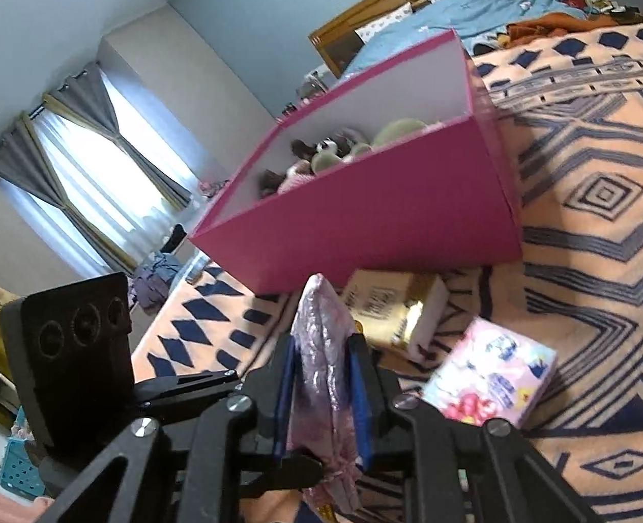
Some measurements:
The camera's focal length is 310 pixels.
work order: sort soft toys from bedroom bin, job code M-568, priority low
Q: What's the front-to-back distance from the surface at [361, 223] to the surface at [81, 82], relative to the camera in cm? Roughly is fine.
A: 164 cm
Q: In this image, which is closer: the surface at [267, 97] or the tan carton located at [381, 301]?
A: the tan carton located at [381, 301]
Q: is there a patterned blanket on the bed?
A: yes, there is
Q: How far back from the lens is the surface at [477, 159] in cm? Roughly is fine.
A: 14 cm
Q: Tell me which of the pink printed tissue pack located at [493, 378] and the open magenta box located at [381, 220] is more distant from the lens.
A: the open magenta box
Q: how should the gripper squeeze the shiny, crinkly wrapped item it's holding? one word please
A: gently
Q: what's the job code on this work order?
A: it's M-568
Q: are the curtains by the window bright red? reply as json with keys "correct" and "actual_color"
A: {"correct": false, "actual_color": "gray"}
